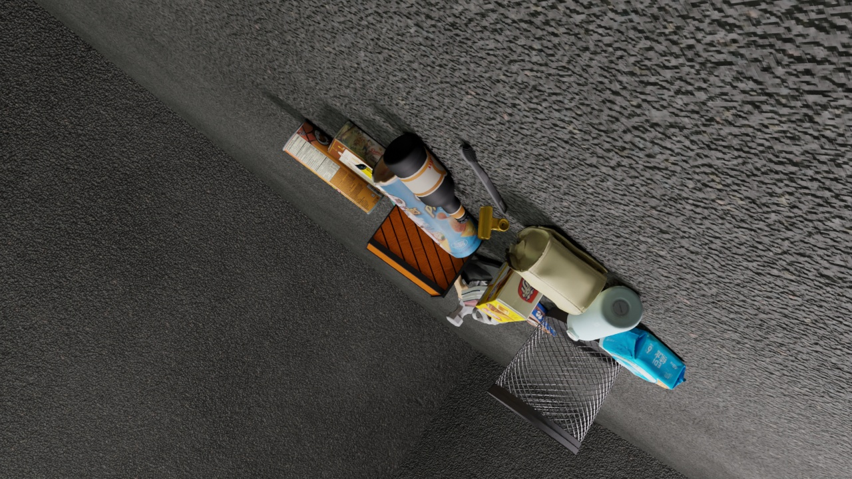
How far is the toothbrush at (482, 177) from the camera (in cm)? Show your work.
Edges: (462, 143), (506, 211)
True size across the line of sight ≈ 11.1 cm
Apparent size = sqrt((506 - 462)^2 + (211 - 143)^2) = 81 px
Focal length ≈ 610 px
Distance from the camera = focal length * true size / apparent size = 610 * 11.1 / 81 = 83.6 cm
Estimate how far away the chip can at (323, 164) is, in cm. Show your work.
Edges: (293, 134), (380, 199)
True size across the line of sight ≈ 22.1 cm
Apparent size = sqrt((380 - 293)^2 + (199 - 134)^2) = 109 px
Distance from the camera = focal length * true size / apparent size = 610 * 22.1 / 109 = 123.7 cm
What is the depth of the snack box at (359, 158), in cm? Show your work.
Edges: (328, 149), (374, 184)
True size across the line of sight ≈ 10.3 cm
Apparent size = sqrt((374 - 328)^2 + (184 - 149)^2) = 58 px
Distance from the camera = focal length * true size / apparent size = 610 * 10.3 / 58 = 108.3 cm
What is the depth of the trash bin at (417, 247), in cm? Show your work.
Edges: (377, 228), (453, 280)
True size across the line of sight ≈ 17.9 cm
Apparent size = sqrt((453 - 377)^2 + (280 - 228)^2) = 92 px
Distance from the camera = focal length * true size / apparent size = 610 * 17.9 / 92 = 118.7 cm
